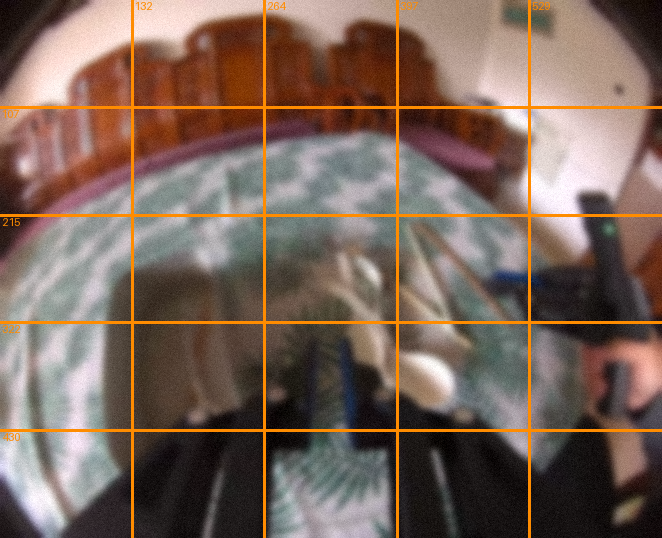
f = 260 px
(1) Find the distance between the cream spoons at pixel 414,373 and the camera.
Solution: roughly 211 mm
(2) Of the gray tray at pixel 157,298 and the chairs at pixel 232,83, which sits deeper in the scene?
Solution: the chairs
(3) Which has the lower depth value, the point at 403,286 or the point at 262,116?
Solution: the point at 403,286
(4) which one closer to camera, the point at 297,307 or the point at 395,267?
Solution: the point at 297,307
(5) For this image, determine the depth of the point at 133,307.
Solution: roughly 223 mm
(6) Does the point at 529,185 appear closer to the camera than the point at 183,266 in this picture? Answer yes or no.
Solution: no
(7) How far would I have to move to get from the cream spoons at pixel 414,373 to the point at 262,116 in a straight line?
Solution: roughly 1269 mm
